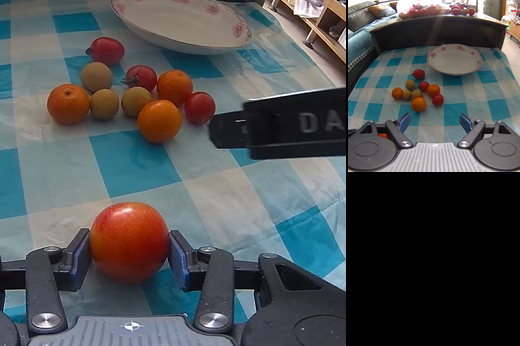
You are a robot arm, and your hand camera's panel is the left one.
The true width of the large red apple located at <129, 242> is 3.8 centimetres.
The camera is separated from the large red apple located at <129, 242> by 12.3 centimetres.
